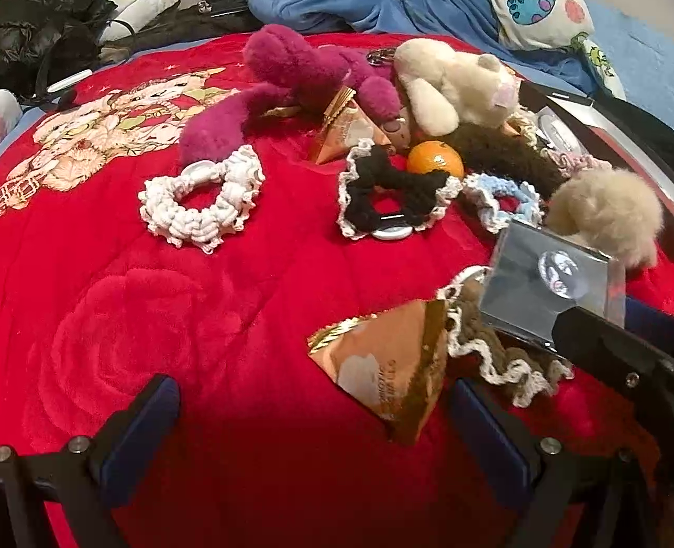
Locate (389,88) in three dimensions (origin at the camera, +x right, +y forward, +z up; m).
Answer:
(0.042, 0.212, 0.140)

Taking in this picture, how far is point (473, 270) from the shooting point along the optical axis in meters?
0.130

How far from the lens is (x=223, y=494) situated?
0.083 m

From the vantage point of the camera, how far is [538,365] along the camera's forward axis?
0.349ft

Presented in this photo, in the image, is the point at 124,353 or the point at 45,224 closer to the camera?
the point at 124,353

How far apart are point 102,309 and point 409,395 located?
0.136 m

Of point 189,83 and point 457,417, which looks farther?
point 189,83

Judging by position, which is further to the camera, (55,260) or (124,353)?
(55,260)

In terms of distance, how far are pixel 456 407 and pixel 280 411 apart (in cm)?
6.3

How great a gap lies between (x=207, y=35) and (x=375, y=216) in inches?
34.12

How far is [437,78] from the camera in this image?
207 millimetres

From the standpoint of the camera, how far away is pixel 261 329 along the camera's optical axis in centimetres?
12.7

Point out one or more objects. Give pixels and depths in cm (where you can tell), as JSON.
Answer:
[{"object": "gold pyramid snack packet", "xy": [390, 374], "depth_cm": 9.8}, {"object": "brown frilled scrunchie", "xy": [500, 352], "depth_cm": 10.4}, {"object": "magenta plush", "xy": [291, 75], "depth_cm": 17.9}, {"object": "red blanket", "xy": [113, 322], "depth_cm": 11.7}, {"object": "black scrunchie", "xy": [390, 190], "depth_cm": 15.9}, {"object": "white scrunchie", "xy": [202, 201]}]

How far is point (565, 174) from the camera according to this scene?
0.196 m

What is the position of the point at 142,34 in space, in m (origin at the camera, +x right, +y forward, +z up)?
(-0.532, 0.591, 0.692)

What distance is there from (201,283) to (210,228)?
27 mm

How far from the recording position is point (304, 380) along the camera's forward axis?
0.115 meters

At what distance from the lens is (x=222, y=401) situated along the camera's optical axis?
105 millimetres
